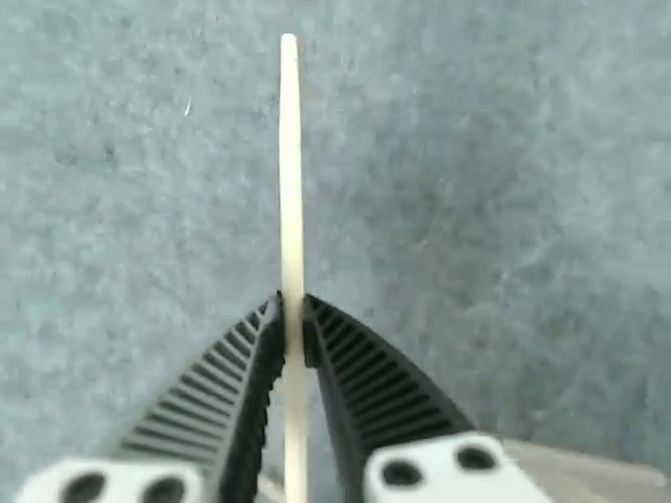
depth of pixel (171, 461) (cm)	8
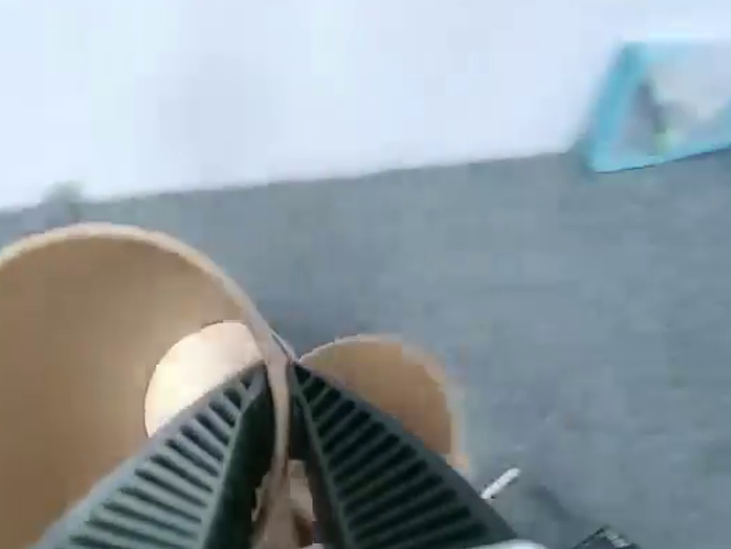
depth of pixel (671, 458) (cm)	47
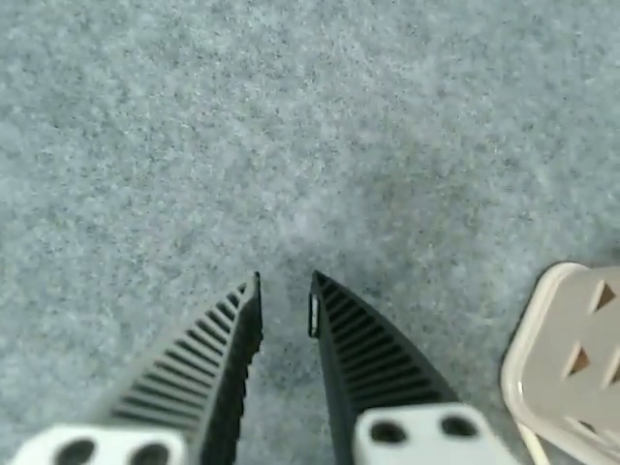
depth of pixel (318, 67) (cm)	16
